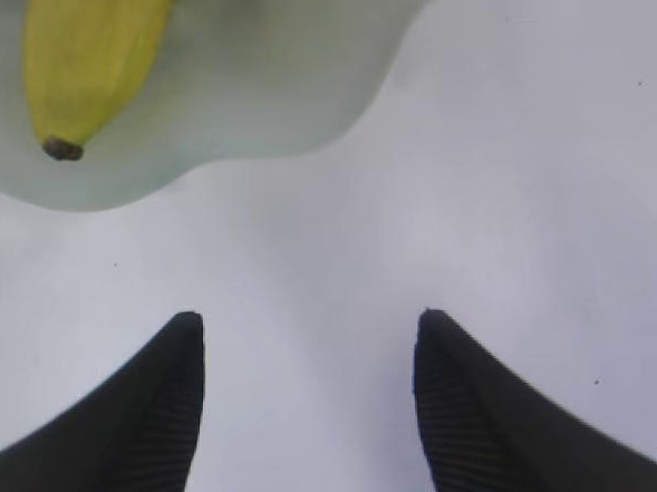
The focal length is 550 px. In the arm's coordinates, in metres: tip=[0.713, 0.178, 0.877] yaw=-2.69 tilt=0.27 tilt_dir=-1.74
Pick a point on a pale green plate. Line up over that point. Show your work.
Pale green plate: pixel (278, 58)
Going straight down, the gripper lands at: (268, 249)
Gap right in the image ≈ 0.003 m
Gap up in the image ≈ 0.073 m
Image right, in the arm's axes = (cos(yaw), sin(yaw)) = (cos(-2.69), sin(-2.69)) = (-0.900, -0.436)
Image up, in the arm's axes = (-sin(yaw), cos(yaw)) = (0.436, -0.900)
Move = gap right × image right + gap up × image up = 0.003 × (-0.900, -0.436) + 0.073 × (0.436, -0.900) = (0.029, -0.067) m
Goal = tip + move = (0.713, 0.178) + (0.029, -0.067) = (0.742, 0.111) m
Length of the move = √(0.029² + (-0.067)²) = 0.073 m
Lined up to begin with (within 0.02 m)? 0.073 ≥ 0.02, so no
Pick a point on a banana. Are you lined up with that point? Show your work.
Banana: pixel (95, 39)
Going straight down, the gripper lands at: (268, 249)
Gap right in the image ≈ -0.050 m
Gap up in the image ≈ 0.071 m
Image right, in the arm's axes = (cos(yaw), sin(yaw)) = (cos(-2.69), sin(-2.69)) = (-0.900, -0.436)
Image up, in the arm's axes = (-sin(yaw), cos(yaw)) = (0.436, -0.900)
Move = gap right × image right + gap up × image up = -0.050 × (-0.900, -0.436) + 0.071 × (0.436, -0.900) = (0.076, -0.042) m
Goal = tip + move = (0.713, 0.178) + (0.076, -0.042) = (0.789, 0.136) m
Length of the move = √(0.076² + (-0.042)²) = 0.087 m
Lined up (within 0.02 m)? 0.087 ≥ 0.02, so no
